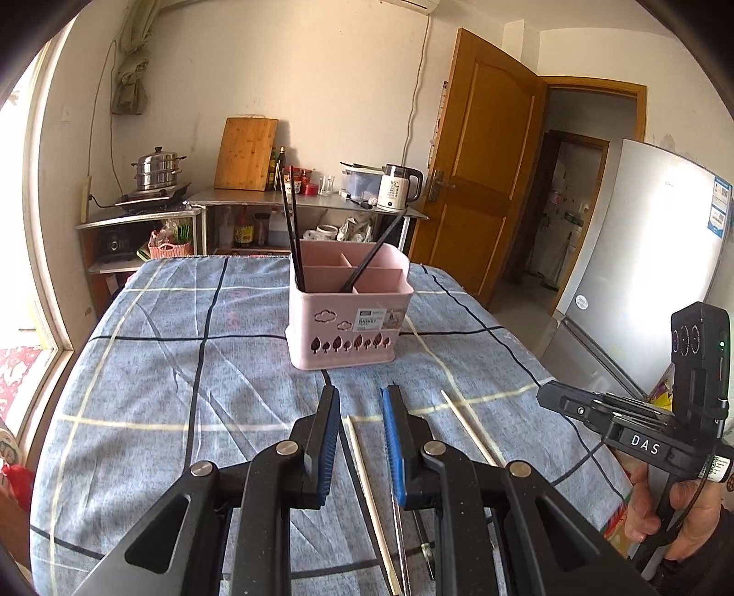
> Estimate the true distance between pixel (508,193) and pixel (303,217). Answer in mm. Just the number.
1331
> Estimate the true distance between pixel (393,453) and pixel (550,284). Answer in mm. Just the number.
4190
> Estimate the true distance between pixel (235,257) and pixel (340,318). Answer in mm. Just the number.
389
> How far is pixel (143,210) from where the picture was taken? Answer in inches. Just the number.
36.5
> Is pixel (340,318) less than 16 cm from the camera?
No
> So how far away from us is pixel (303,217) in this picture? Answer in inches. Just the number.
63.4
